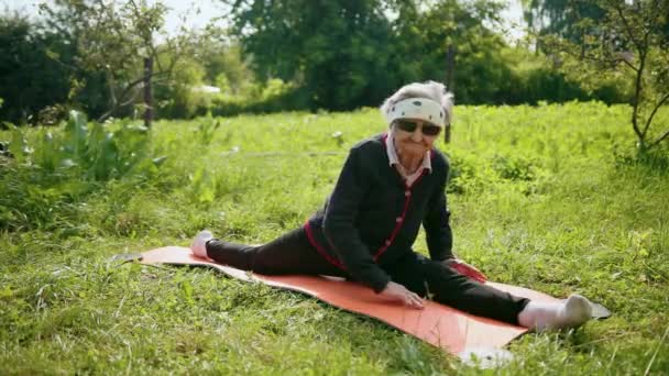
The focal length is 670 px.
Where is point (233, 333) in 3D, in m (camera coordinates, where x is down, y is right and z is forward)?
(0.60, -0.42, 2.75)

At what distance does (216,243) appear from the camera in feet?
13.1

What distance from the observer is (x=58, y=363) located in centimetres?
244

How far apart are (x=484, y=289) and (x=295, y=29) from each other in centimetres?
2253

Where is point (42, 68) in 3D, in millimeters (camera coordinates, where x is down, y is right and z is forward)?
(-2982, -7297, 16625)

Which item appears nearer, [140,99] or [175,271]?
[175,271]

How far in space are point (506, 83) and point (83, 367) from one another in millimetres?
21231

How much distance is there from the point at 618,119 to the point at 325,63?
48.0ft

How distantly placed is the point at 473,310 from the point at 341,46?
2114 cm

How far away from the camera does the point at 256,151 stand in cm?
901

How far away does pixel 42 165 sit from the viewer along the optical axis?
5.21m

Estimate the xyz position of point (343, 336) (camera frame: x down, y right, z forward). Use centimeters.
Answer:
(63, 4, 280)

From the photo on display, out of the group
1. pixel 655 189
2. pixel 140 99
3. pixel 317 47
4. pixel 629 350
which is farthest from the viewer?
pixel 317 47

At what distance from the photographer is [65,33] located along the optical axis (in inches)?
649

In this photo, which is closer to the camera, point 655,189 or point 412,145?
point 412,145

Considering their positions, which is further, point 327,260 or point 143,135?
point 143,135

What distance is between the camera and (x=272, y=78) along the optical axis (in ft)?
95.9

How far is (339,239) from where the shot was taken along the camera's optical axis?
310 centimetres

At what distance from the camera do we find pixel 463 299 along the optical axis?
3152 millimetres

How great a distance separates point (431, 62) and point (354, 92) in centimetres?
307

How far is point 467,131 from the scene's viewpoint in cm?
935

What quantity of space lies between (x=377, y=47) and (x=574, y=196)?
1857cm

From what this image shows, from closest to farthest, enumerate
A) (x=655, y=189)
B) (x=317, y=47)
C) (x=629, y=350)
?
(x=629, y=350)
(x=655, y=189)
(x=317, y=47)
